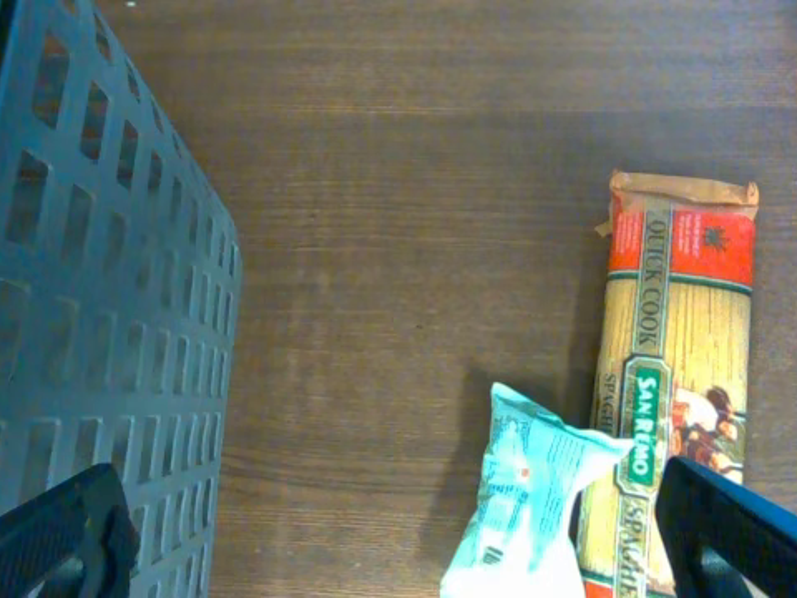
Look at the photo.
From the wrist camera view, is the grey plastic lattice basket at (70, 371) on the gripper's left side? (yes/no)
yes
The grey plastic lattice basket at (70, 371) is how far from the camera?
The z-distance from the camera to the grey plastic lattice basket at (70, 371) is 0.169 m.
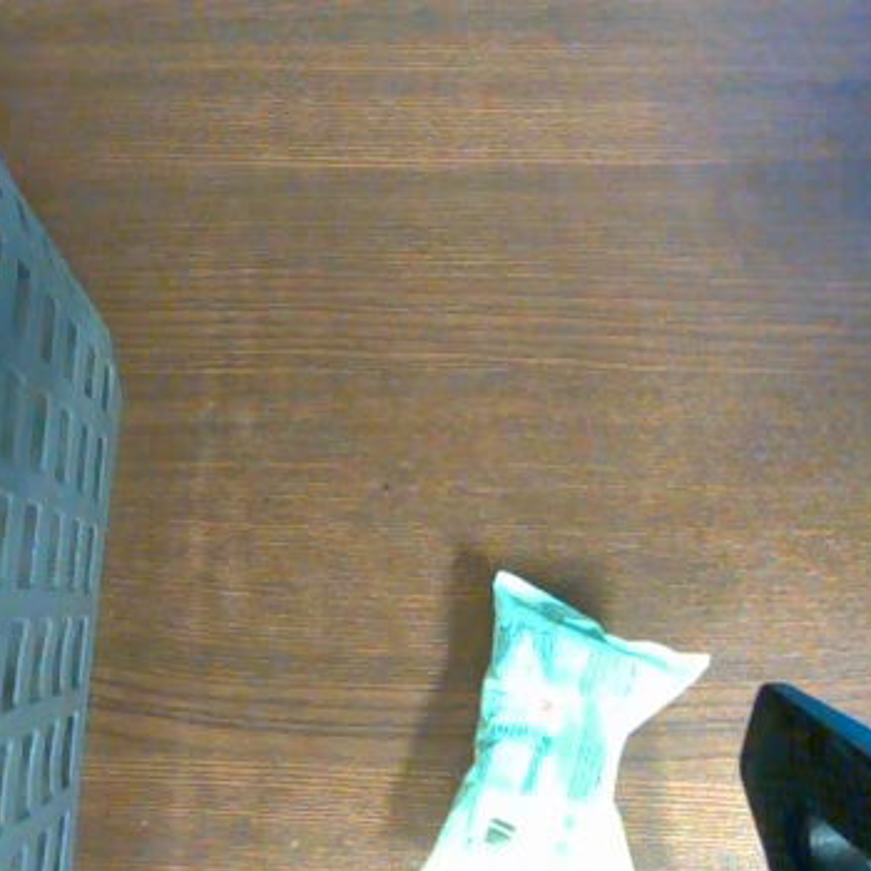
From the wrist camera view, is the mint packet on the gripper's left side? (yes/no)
no
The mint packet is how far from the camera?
The z-distance from the camera to the mint packet is 0.308 m.
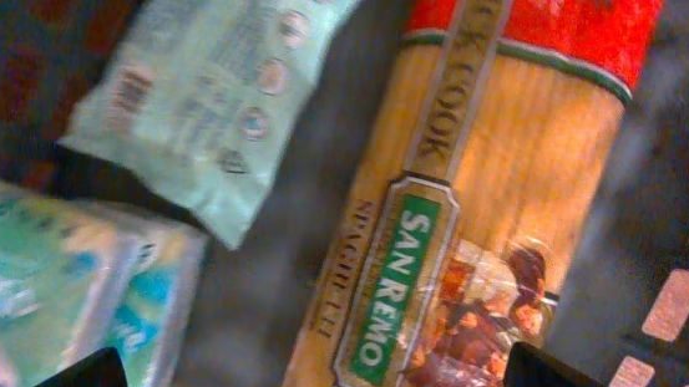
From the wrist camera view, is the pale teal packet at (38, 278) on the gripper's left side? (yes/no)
yes
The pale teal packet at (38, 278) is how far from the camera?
The z-distance from the camera to the pale teal packet at (38, 278) is 0.137 m.
